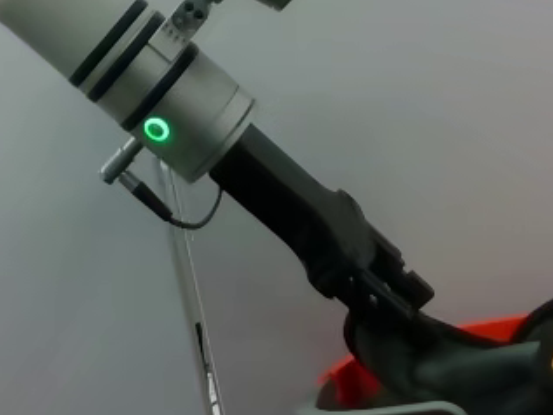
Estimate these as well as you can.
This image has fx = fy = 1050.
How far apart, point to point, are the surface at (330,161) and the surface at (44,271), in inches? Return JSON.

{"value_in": 8.1}

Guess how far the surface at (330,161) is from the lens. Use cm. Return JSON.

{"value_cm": 71.8}

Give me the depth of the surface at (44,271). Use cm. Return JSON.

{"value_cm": 69.5}

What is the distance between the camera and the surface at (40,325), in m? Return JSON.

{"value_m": 0.695}

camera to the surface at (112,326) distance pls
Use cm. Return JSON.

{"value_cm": 69.9}

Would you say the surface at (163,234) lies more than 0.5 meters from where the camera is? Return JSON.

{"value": true}

